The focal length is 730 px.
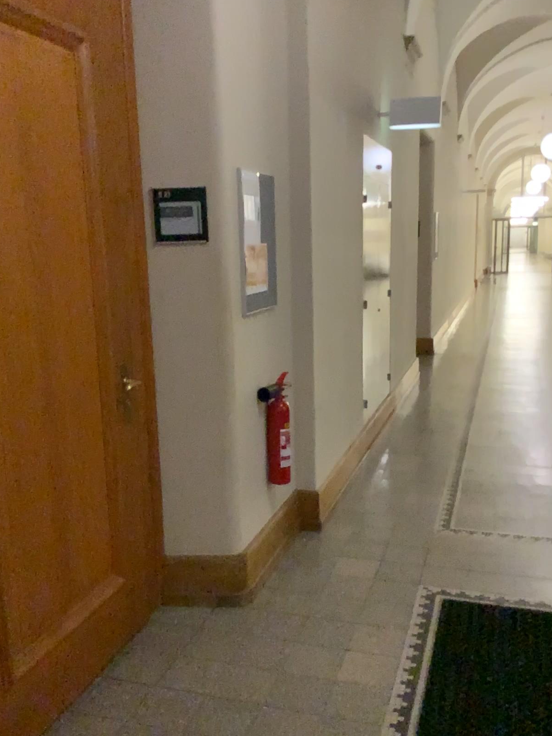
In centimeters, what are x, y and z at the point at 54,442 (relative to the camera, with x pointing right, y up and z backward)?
(-71, -24, -234)

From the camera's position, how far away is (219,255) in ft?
9.48

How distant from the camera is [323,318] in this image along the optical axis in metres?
3.97

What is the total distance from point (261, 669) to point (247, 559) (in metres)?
0.62

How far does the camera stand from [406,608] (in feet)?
9.91

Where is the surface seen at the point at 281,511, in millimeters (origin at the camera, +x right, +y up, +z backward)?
(29, -702, -3569)

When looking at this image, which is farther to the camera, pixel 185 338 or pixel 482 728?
pixel 185 338

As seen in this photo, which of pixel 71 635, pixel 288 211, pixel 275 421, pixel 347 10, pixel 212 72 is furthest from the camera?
pixel 347 10

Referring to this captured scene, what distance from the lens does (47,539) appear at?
2.31 meters

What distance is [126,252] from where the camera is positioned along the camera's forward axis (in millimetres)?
2765

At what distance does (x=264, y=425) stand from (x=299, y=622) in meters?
0.88

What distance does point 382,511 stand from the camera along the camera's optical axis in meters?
4.13

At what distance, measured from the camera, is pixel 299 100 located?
3667 millimetres

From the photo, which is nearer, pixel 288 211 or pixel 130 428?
pixel 130 428

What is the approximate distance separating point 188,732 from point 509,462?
323 centimetres

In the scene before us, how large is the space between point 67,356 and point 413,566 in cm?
192

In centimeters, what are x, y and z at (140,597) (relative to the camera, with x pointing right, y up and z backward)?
(-54, -92, -292)

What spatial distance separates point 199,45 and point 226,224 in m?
0.68

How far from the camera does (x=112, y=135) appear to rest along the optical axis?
8.78 feet

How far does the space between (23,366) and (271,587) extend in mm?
1638

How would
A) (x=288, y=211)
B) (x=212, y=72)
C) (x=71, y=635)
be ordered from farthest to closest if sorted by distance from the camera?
1. (x=288, y=211)
2. (x=212, y=72)
3. (x=71, y=635)

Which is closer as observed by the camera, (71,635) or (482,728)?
(482,728)

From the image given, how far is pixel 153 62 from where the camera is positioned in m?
2.74
